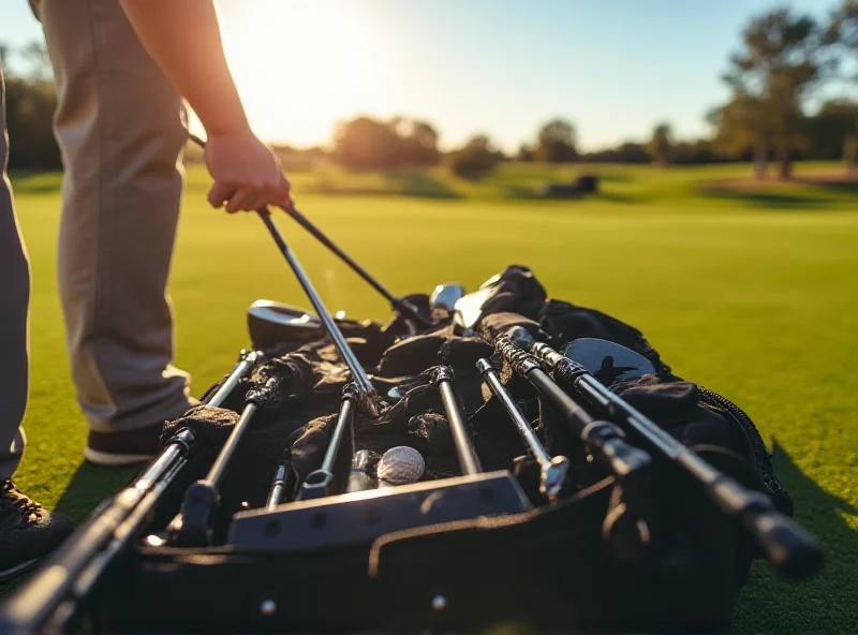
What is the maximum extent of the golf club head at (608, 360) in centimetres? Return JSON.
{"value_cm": 12}
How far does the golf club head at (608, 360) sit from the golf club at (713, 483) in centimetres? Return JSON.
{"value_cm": 38}
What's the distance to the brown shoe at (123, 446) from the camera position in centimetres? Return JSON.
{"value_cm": 143}
